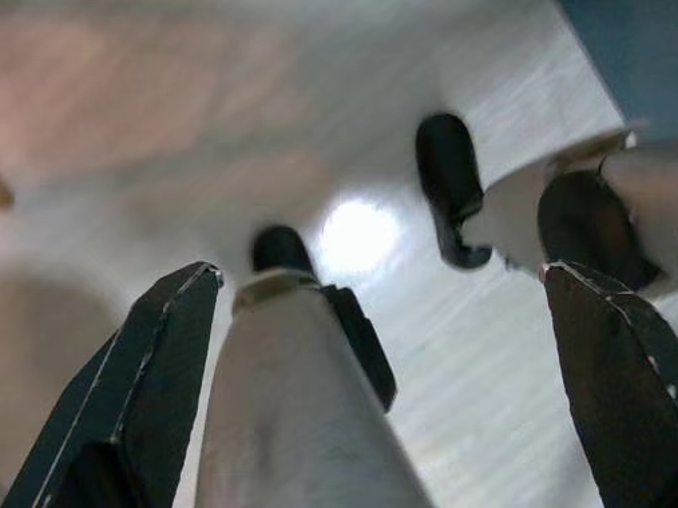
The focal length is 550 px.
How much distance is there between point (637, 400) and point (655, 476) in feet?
0.033

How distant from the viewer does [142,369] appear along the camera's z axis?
7.5 centimetres

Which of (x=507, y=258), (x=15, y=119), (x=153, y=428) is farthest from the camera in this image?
(x=15, y=119)

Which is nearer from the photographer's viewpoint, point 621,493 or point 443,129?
point 621,493

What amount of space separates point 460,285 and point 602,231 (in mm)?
409

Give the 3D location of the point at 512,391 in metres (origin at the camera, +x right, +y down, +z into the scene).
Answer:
(0.225, 0.177, 0.712)

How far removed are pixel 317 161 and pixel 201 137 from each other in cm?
13.3

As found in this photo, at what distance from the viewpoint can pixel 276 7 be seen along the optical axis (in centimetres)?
58.5

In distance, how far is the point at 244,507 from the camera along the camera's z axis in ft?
0.467

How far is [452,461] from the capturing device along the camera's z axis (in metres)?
0.720

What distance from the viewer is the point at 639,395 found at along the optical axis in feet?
0.257

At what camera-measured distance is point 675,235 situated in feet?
0.755

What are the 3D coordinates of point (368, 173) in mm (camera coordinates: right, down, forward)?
(34, -95, 635)

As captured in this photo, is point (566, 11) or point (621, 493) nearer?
point (621, 493)

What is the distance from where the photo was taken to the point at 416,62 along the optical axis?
2.015 feet

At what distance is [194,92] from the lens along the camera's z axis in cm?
59.3

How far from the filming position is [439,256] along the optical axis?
2.187 feet

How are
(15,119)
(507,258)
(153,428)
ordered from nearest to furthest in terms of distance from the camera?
(153,428) < (507,258) < (15,119)

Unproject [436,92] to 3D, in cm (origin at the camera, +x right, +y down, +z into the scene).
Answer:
(11.4, -18.8, 62.4)

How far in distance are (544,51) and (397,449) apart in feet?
1.941

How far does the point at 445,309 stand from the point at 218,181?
315mm

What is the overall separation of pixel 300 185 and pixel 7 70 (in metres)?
0.330

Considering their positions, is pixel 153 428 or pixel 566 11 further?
pixel 566 11
